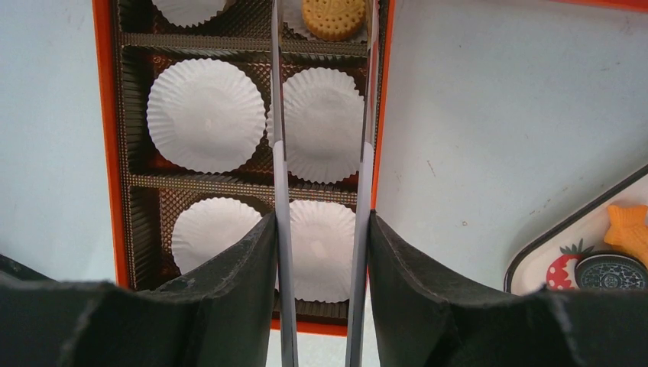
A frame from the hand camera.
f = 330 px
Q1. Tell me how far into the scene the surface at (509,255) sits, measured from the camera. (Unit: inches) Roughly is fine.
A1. 11in.

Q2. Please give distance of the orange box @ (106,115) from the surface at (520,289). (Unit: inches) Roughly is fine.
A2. 14in.

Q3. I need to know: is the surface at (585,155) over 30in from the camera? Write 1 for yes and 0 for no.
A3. 0

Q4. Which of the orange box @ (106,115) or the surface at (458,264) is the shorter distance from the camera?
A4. The orange box @ (106,115).

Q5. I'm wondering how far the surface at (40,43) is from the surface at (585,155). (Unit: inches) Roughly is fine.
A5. 18in.

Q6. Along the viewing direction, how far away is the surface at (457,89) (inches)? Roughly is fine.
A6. 10in.

